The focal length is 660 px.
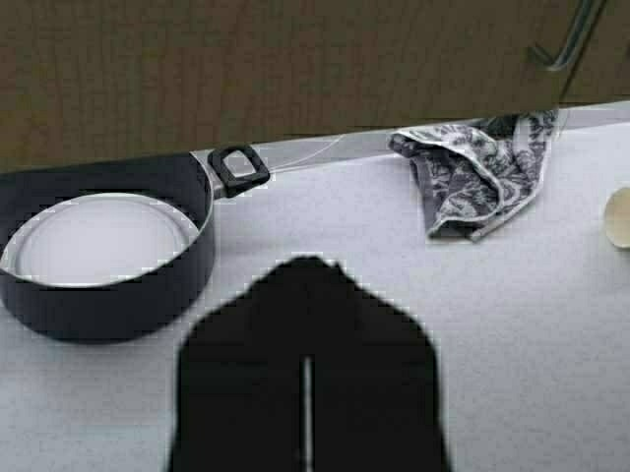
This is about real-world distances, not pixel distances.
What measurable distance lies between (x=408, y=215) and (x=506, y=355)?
21.5cm

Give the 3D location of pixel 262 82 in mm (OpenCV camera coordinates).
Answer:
(-29, -92, 348)

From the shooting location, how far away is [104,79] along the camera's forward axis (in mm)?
317

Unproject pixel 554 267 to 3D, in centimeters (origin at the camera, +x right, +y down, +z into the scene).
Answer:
(27.6, 1.6, 75.7)

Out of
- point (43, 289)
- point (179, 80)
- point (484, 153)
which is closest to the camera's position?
point (179, 80)

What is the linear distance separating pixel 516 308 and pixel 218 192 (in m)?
0.35

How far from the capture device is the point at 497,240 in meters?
0.78

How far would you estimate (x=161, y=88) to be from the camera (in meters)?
0.33

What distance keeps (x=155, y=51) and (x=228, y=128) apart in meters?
0.06

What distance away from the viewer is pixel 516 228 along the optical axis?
798mm

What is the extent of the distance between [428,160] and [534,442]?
361mm

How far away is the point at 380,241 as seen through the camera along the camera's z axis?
76.4cm

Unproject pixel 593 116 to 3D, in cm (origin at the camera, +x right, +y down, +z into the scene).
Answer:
(40.0, -20.1, 94.6)

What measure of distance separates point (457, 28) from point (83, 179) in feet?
1.58

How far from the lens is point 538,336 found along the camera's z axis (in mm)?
688

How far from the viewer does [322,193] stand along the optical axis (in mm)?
812

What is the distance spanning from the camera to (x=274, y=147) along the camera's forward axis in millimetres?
798

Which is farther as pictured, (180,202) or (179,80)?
(180,202)

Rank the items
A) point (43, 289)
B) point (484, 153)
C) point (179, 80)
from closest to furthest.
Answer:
point (179, 80)
point (43, 289)
point (484, 153)

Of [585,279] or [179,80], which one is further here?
[585,279]

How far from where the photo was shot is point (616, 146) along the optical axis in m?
0.93

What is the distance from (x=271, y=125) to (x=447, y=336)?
1.254ft
